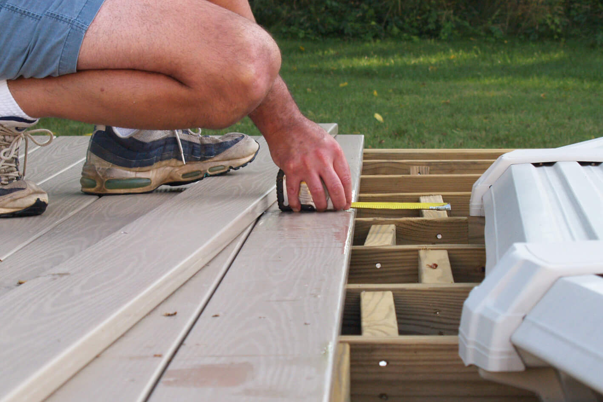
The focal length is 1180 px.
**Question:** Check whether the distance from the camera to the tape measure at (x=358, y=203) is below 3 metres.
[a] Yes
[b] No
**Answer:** a

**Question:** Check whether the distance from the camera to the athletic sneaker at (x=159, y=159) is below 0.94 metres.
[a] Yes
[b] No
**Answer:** b

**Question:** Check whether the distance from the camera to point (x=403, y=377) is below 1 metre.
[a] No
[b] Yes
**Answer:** a

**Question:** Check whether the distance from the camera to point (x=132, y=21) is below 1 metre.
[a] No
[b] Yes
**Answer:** a

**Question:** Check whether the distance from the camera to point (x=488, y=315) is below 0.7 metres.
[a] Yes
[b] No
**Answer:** b

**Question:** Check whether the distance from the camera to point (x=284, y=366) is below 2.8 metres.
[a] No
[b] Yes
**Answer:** b

